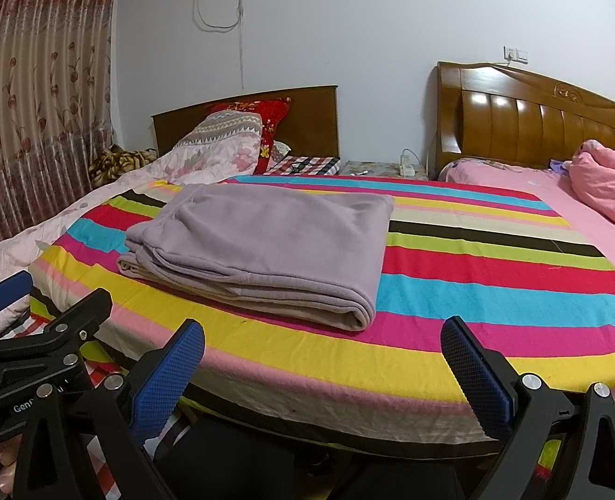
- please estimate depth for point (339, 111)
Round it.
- about 1.60m
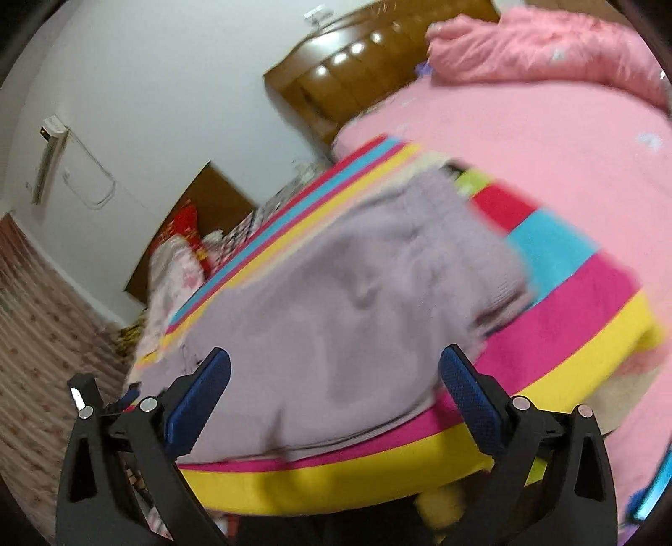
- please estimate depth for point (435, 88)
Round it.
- about 0.80m
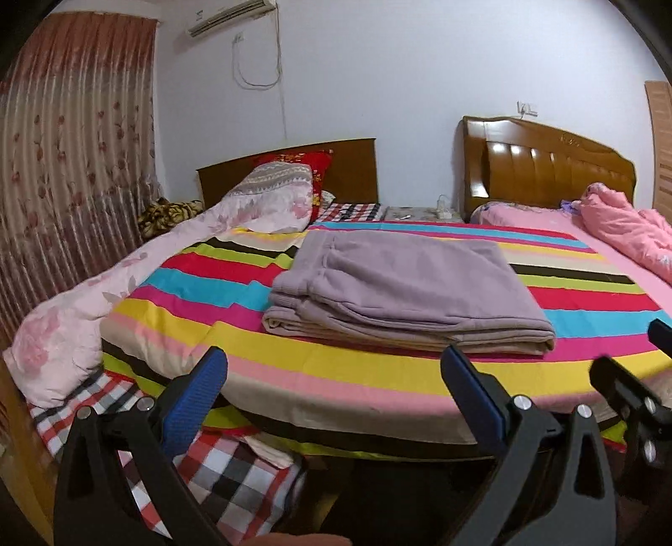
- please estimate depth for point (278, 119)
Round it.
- about 1.60m
